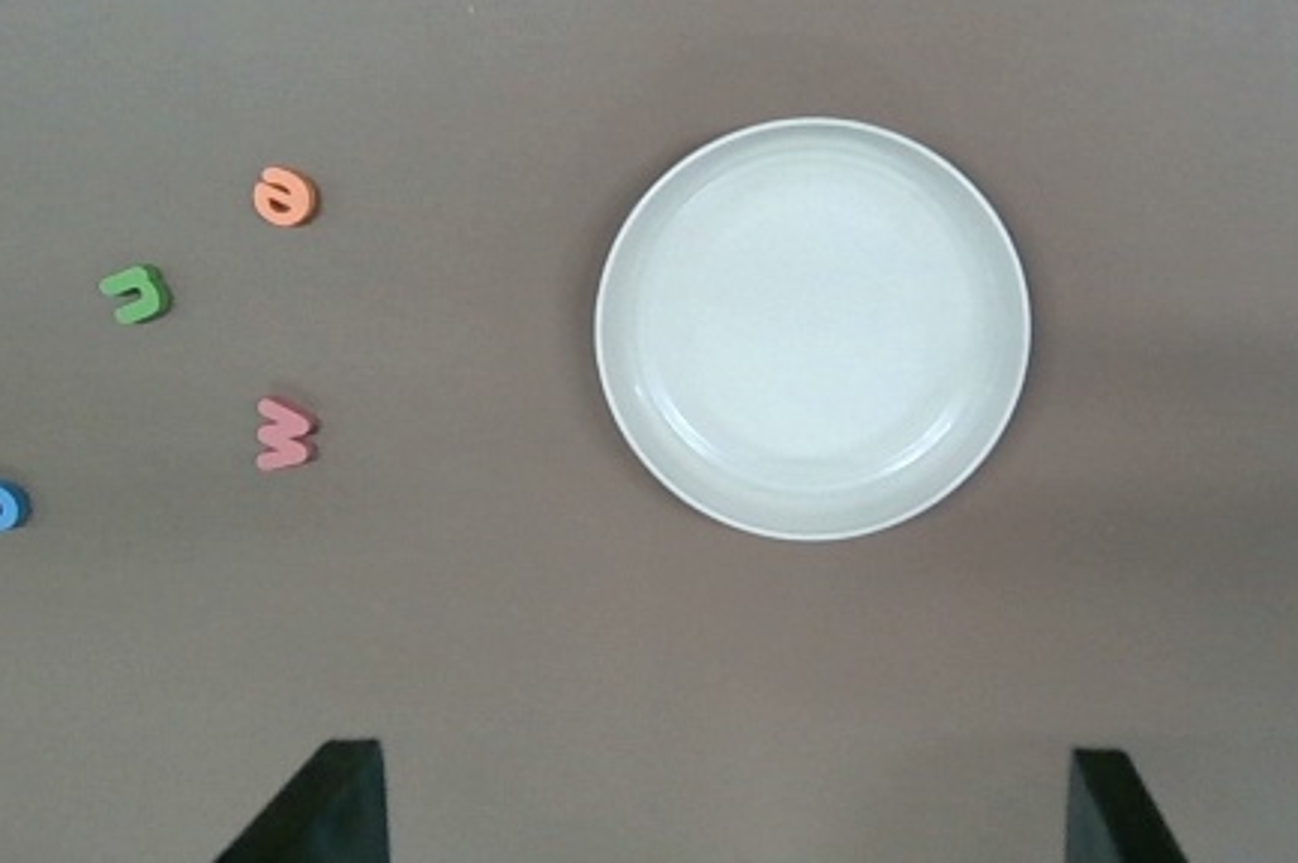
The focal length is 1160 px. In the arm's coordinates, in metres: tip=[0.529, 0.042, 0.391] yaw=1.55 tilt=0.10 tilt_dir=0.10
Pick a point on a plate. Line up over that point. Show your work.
Plate: at (810, 319)
Where the gripper would land: (772, 297)
Error right in the picture ≈ 0.018 m
Error up in the picture ≈ -0.011 m
Picture right, in the arm's axes = (cos(yaw), sin(yaw)) = (cos(1.55), sin(1.55)) = (0.021, 1.000)
Picture up, in the arm's axes = (-sin(yaw), cos(yaw)) = (-1.000, 0.021)
Move = error right × picture right + error up × picture up = 0.018 × (0.021, 1.000) + (-0.011) × (-1.000, 0.021) = (0.011, 0.018) m
Goal = tip + move = (0.529, 0.042) + (0.011, 0.018) = (0.540, 0.060) m
Distance to move = √(0.011² + 0.018²) = 0.021 m
Lined up before moving (within 0.02 m)? 0.021 ≥ 0.02, so no
